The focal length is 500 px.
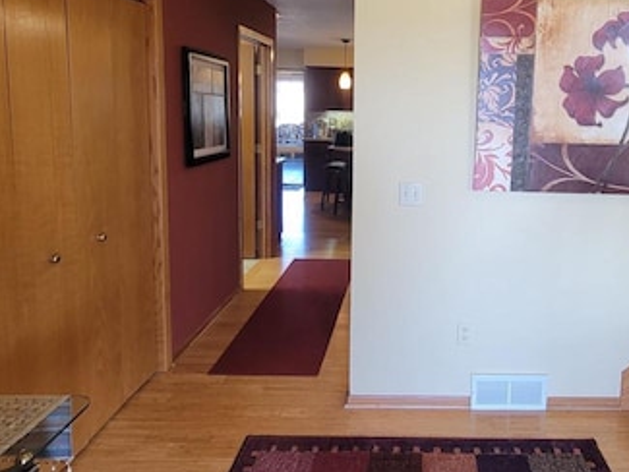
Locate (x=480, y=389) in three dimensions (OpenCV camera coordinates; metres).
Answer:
(0.82, 0.72, 2.41)

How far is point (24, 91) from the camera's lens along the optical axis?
192 centimetres

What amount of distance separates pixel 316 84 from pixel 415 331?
723 cm

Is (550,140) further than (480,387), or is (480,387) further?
(480,387)

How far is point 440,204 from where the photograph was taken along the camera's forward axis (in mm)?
2213

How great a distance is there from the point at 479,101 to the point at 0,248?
72.3 inches

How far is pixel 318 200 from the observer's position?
785cm

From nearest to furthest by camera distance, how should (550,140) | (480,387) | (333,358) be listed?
(550,140), (480,387), (333,358)

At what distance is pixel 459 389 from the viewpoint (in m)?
2.44

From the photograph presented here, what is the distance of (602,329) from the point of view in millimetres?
2234

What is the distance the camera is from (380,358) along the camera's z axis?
8.14ft

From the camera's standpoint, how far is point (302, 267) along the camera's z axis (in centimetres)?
472

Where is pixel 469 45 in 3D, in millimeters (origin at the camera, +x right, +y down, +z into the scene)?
(679, -833, 1987)

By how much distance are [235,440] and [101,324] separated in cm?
78

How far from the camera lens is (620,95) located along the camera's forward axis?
1.88 meters

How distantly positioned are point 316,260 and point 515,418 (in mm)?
2803

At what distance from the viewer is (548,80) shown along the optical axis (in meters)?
1.92

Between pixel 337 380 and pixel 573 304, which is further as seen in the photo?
pixel 337 380

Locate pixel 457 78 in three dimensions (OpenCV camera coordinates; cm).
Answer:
(64, -70, 204)

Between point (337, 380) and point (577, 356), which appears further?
point (337, 380)

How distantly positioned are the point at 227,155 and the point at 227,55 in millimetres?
719

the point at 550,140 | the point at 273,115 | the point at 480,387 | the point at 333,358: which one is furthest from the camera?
the point at 273,115

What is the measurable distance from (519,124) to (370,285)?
1007 millimetres
